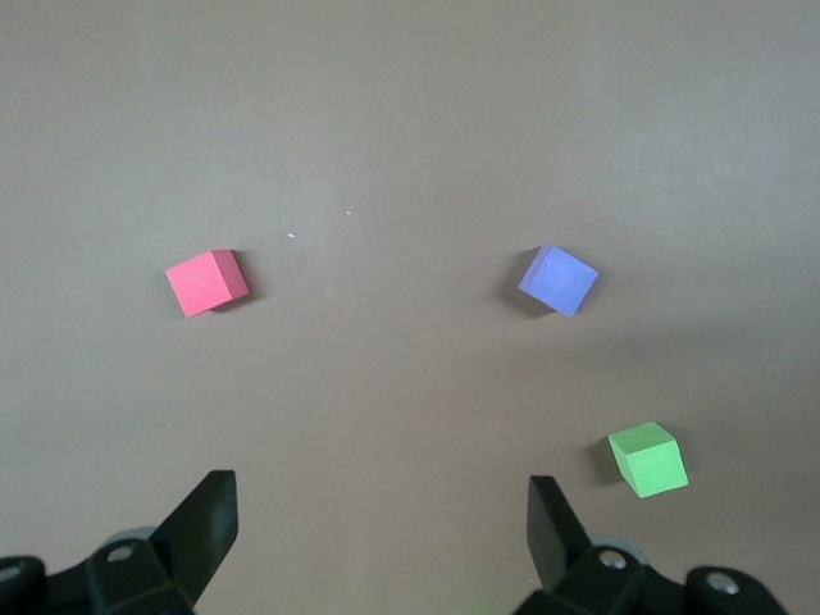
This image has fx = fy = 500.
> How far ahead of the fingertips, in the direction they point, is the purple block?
15.7 in
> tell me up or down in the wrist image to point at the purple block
Up
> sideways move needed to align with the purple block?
Right 6.8 in
